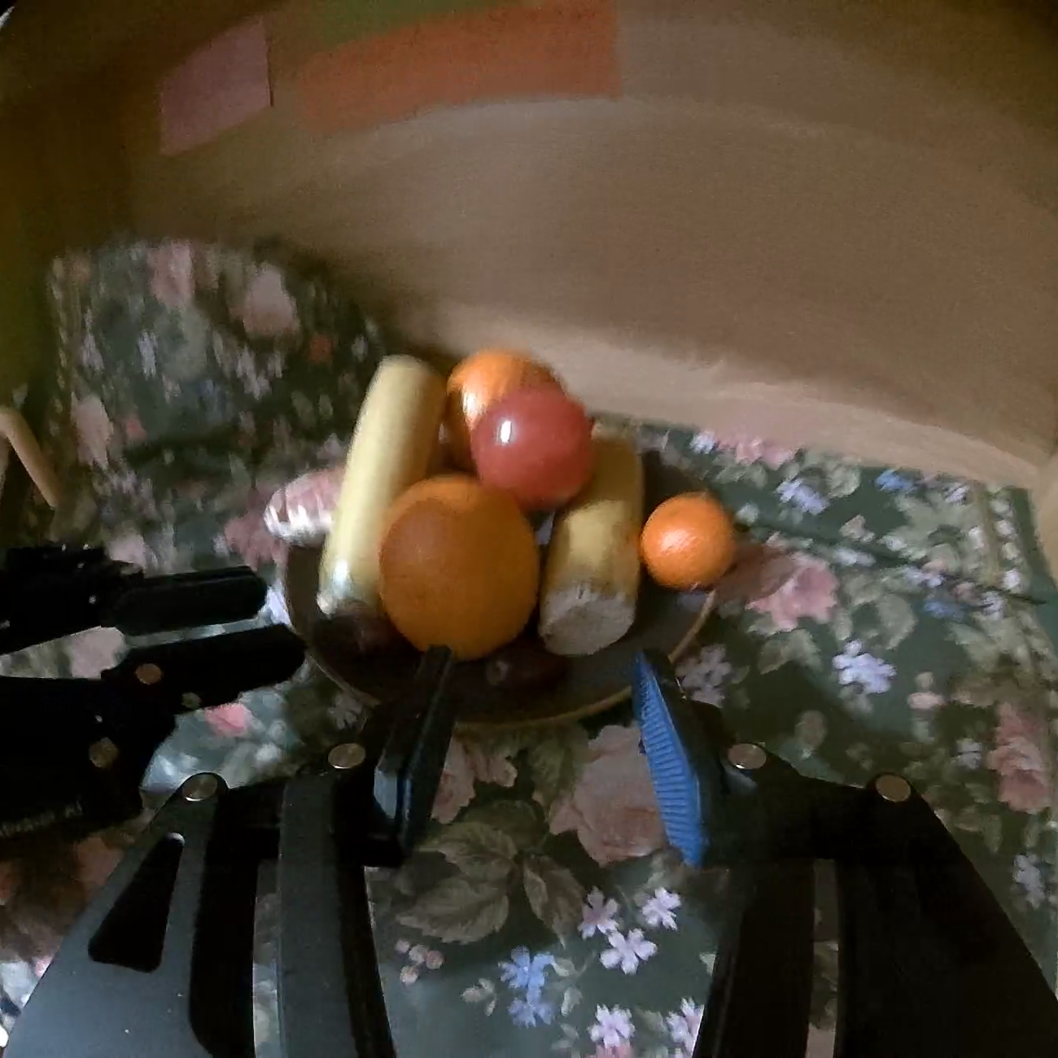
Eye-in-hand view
comparing the smaller orange @ (685, 545) and the large orange @ (459, 553), the one that's actually smaller is the smaller orange.
Horizontally in the image, the floral cloth @ (893, 622) is, relative to the plate @ (671, 618), to the right.
To reach the floral cloth @ (893, 622), the large orange @ (459, 553) would have to move horizontally in the image, toward the right.
direction to move the floral cloth @ (893, 622) to reach the smaller orange @ (685, 545), left or right: left
